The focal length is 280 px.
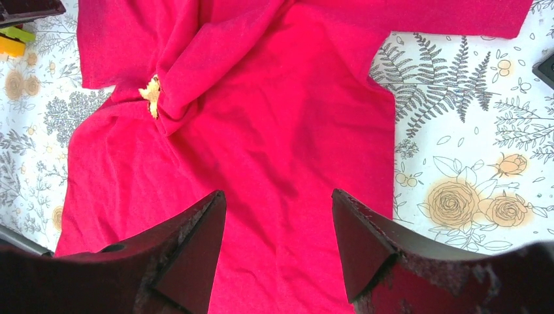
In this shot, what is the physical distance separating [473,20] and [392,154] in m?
0.128

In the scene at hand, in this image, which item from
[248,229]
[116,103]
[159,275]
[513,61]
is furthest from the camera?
[116,103]

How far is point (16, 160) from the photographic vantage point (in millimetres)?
436

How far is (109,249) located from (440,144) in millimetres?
261

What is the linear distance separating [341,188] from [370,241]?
19.5 cm

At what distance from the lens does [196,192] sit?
1.060 ft

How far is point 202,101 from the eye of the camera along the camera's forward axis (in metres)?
0.318

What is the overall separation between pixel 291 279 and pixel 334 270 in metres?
0.046

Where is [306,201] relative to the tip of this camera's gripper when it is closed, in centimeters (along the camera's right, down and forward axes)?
(2.8, 2.3, 13.9)

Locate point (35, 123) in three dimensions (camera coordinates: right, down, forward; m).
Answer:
(-0.366, -0.056, 0.419)

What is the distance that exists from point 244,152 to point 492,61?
24.0cm

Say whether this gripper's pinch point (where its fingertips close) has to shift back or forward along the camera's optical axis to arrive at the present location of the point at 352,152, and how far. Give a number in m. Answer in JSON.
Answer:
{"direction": "forward", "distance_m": 0.123}

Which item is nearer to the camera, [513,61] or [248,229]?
[513,61]

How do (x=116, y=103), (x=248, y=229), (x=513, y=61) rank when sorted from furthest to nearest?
(x=116, y=103) > (x=248, y=229) > (x=513, y=61)

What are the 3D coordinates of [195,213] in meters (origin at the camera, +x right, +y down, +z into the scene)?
(-0.032, 0.020, 0.107)

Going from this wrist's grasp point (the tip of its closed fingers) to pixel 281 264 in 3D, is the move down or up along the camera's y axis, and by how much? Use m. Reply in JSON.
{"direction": "down", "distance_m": 0.092}

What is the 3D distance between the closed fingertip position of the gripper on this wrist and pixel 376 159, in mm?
150

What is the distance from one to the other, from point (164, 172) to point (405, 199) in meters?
0.270

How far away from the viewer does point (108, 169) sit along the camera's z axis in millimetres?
371

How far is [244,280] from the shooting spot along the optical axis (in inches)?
12.40

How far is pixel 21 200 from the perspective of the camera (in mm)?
436

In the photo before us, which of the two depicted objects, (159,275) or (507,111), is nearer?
(159,275)

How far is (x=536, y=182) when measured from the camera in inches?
9.01

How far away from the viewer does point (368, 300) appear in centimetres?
8.7

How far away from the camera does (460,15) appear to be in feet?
0.777

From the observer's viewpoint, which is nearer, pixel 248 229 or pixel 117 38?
pixel 248 229

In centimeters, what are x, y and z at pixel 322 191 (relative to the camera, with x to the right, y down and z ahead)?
(4.3, 3.2, 28.3)
